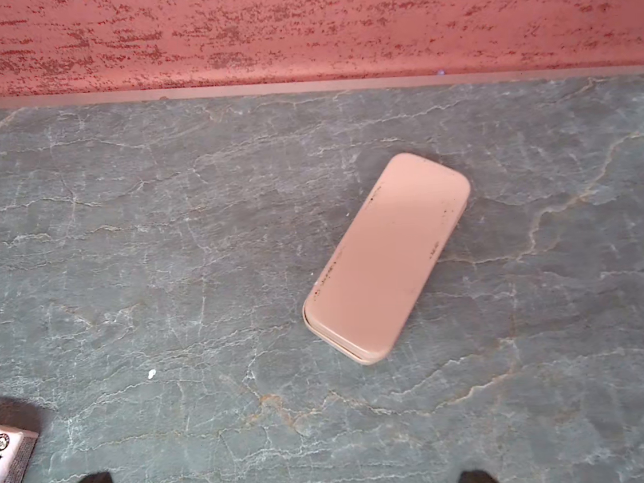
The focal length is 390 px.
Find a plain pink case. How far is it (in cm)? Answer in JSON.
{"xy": [367, 288], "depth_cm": 28.2}
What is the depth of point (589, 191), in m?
0.324
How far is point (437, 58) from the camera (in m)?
0.409
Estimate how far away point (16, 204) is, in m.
0.390
